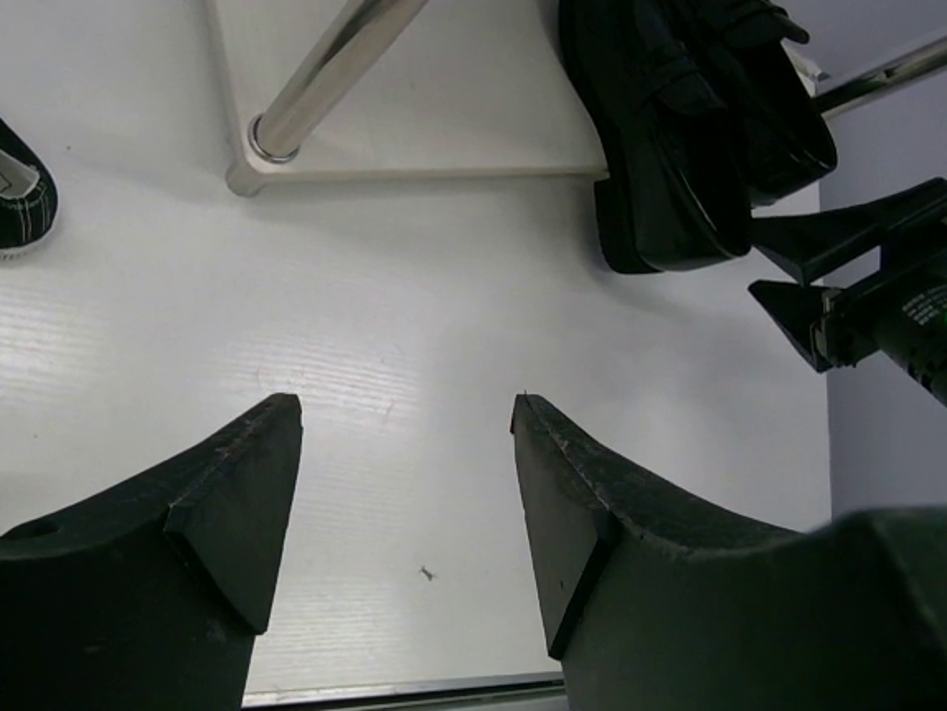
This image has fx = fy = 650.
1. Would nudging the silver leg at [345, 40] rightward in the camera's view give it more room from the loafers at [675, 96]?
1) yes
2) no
2
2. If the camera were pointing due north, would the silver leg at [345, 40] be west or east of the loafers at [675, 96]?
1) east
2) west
2
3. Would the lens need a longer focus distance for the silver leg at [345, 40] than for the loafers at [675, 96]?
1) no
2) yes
1
